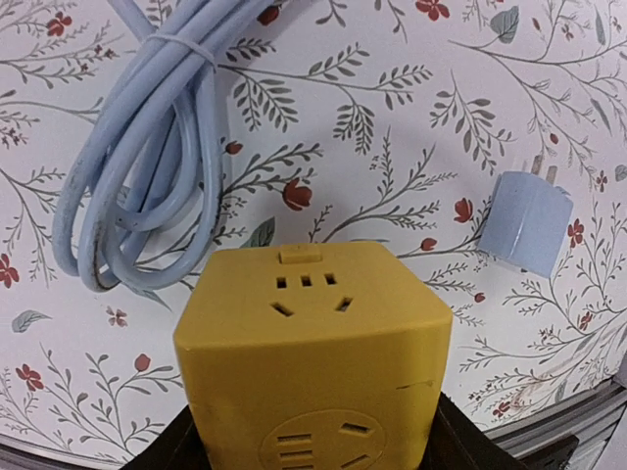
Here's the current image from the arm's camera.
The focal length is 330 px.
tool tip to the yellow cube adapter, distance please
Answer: Approx. 0.045 meters.
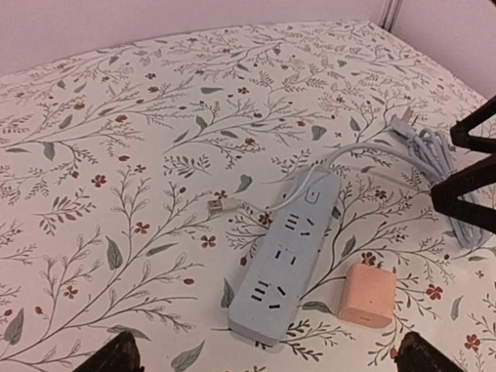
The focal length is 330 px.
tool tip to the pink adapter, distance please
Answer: Approx. 0.166 meters.
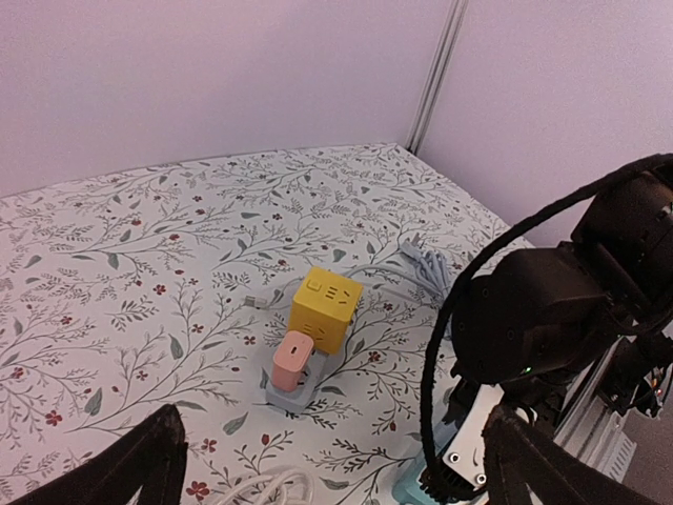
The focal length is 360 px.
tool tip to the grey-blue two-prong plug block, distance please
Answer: Approx. 0.248 meters.
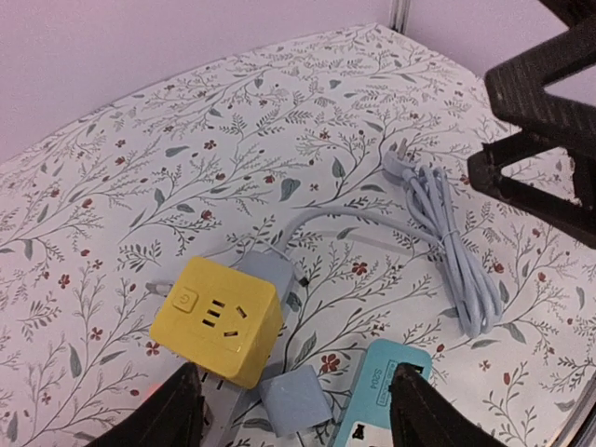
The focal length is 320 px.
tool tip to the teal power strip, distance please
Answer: Approx. 0.123 meters.
